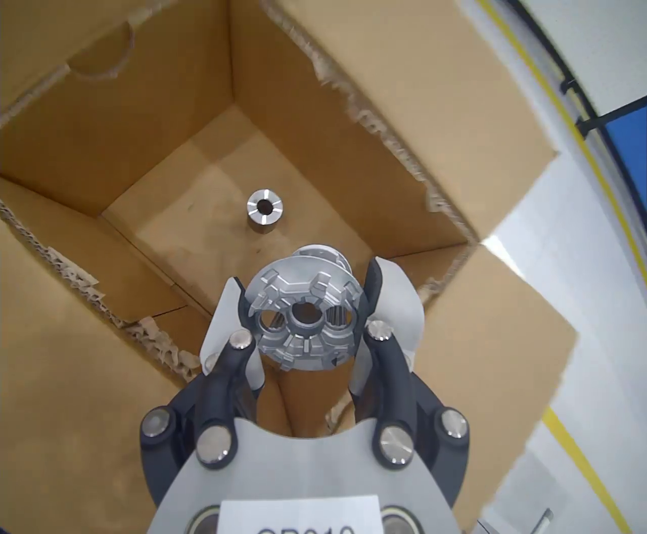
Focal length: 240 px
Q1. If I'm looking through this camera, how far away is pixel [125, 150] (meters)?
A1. It's about 0.234m away.

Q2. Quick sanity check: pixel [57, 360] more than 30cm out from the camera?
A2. no

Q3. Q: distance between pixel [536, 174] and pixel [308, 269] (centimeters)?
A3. They're about 25.9cm apart.

